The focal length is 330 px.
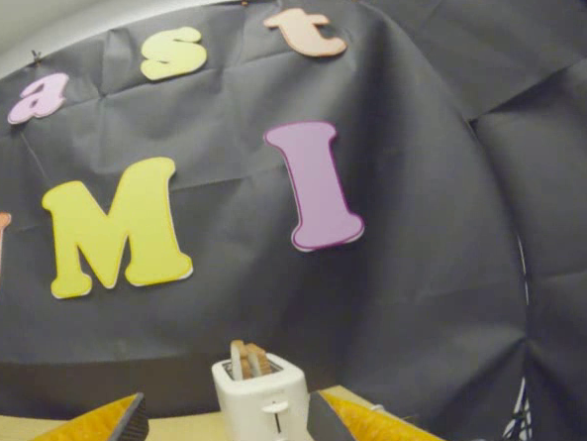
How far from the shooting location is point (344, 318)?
60.2 centimetres

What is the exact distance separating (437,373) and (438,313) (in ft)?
0.469

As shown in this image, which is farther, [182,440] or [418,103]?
[418,103]

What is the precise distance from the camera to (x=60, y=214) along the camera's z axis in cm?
57.9

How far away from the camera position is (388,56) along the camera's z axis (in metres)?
0.691

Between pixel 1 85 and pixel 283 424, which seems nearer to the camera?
pixel 283 424

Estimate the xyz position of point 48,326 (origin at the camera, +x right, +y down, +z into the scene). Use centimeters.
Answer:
(-51.0, 23.6, 50.9)

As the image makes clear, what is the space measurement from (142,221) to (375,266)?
46.6 cm

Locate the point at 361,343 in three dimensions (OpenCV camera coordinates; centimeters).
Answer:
(14.5, 26.3, 59.4)

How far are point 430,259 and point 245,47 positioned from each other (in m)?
0.684

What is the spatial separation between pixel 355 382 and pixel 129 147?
0.741 meters

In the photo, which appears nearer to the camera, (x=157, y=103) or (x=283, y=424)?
(x=283, y=424)

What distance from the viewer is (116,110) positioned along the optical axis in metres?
0.658

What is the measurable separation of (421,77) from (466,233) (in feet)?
1.369

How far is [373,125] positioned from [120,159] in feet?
1.781

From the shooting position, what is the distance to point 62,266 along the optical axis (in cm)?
55.0

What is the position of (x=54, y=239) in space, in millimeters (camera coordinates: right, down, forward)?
(-506, 24, 565)

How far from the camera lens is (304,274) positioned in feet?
1.972

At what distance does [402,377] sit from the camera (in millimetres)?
569

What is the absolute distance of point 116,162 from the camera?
0.622m

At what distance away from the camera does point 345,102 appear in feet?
2.196
